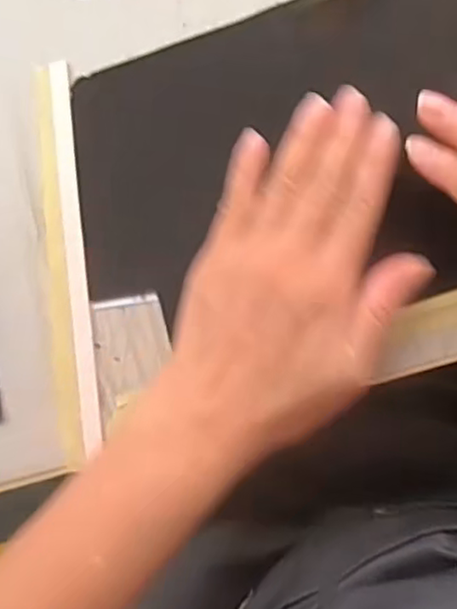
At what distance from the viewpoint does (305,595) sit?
392 mm

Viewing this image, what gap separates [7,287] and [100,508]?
0.144 meters

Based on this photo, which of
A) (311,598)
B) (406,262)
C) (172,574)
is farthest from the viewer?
(172,574)

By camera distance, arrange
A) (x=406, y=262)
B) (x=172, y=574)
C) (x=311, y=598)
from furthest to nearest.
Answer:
(x=172, y=574), (x=311, y=598), (x=406, y=262)

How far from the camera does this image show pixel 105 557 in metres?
0.280

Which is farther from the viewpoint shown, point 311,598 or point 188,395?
point 311,598

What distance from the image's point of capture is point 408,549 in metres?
0.370

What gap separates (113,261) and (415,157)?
0.557 feet

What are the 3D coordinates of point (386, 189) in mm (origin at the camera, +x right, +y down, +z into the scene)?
(76, -55, 295)

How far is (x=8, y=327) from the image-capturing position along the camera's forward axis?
37.2 cm

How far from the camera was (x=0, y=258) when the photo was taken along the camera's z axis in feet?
1.223

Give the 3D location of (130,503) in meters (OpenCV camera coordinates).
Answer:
(-0.037, 0.078, 0.283)

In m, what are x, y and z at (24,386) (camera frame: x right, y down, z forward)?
(-0.106, 0.040, 0.372)

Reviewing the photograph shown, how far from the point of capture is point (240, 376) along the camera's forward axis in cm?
28.5

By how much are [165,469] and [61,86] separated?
8.32 inches

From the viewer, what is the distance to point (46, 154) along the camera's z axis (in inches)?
14.24

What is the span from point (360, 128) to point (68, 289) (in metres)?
0.176

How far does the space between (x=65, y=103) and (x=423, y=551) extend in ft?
1.033

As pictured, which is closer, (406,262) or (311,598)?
(406,262)

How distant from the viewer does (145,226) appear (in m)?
0.353

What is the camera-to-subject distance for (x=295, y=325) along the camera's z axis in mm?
286

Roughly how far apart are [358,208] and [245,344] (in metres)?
0.082
